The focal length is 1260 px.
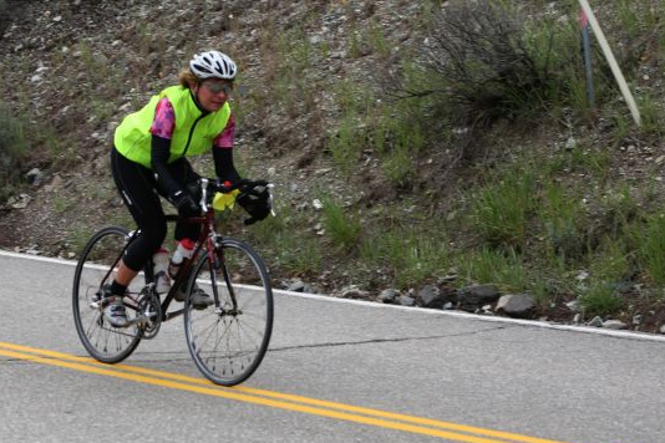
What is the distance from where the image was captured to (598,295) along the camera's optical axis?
1044 cm

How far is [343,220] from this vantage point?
12553 millimetres

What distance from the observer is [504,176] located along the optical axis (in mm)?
12377

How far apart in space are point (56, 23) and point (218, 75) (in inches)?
502

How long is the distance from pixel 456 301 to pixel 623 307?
1.43 meters

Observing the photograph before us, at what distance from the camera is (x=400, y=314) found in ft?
34.5

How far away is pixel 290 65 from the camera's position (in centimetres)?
1593

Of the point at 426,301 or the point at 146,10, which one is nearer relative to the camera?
the point at 426,301

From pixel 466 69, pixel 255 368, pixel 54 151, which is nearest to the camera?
pixel 255 368

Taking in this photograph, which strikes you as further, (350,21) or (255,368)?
(350,21)

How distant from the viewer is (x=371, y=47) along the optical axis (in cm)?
1560

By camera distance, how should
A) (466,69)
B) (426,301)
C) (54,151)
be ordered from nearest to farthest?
(426,301), (466,69), (54,151)

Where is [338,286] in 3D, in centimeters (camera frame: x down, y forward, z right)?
(62, 1187, 5)

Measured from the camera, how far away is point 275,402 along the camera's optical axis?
7.49 metres

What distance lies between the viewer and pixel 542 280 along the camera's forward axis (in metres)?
11.0

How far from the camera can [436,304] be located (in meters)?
11.0

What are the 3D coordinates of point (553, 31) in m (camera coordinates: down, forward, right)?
(-2.02, 13.69, 2.35)

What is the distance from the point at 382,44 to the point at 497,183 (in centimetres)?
364

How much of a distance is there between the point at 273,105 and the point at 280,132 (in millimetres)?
728

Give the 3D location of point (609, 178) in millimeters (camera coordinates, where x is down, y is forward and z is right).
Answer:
(-396, 11942, 2579)

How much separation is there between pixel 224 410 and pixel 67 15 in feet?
44.3

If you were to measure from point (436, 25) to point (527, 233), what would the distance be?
137 inches

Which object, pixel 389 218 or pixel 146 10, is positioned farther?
pixel 146 10
